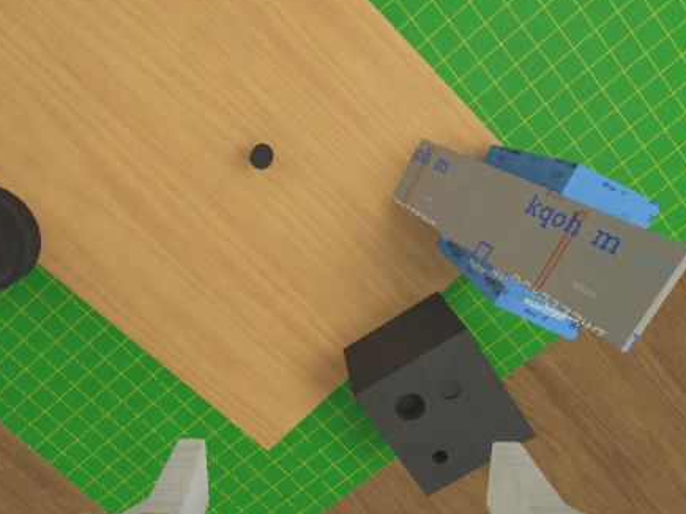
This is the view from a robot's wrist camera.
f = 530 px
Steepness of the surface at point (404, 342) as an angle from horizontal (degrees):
90
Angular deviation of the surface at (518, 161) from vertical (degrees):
0
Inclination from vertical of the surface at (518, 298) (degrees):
90
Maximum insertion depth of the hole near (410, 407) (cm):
1.7
